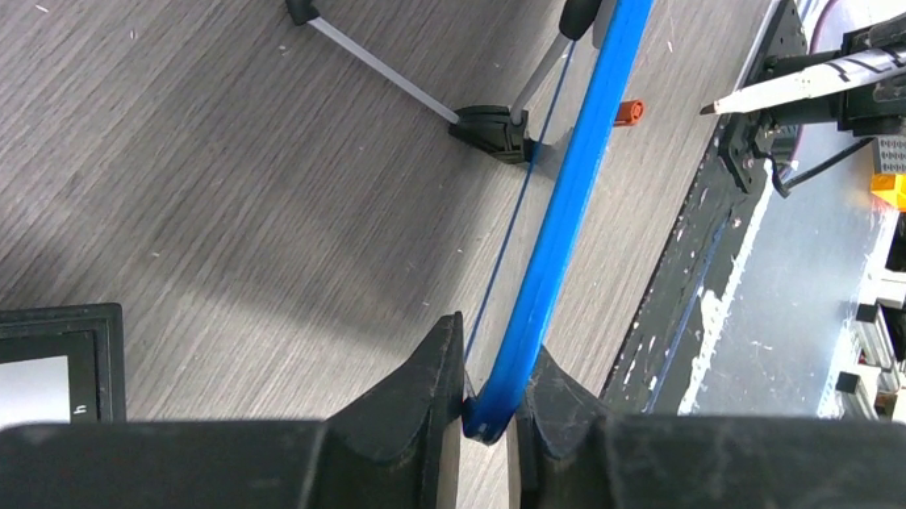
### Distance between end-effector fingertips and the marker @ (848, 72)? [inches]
~5.5 inches

